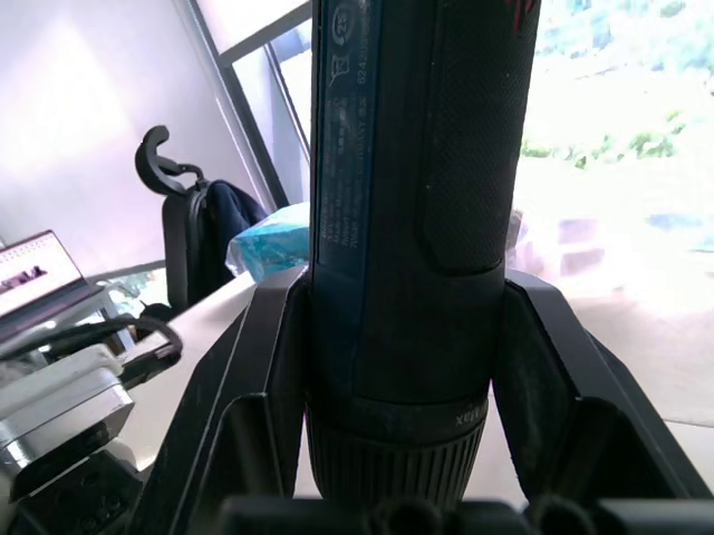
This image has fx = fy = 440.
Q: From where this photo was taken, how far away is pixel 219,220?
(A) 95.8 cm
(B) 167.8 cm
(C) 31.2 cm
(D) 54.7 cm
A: A
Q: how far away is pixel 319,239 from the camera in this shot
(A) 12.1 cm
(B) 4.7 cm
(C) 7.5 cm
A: C
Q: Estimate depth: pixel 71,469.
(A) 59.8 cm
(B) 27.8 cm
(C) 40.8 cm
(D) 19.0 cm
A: D
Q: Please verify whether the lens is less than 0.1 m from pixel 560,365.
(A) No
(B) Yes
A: B
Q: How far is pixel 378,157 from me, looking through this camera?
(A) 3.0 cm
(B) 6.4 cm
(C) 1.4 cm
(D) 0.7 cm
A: B
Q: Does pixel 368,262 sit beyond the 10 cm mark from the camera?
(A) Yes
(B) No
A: B
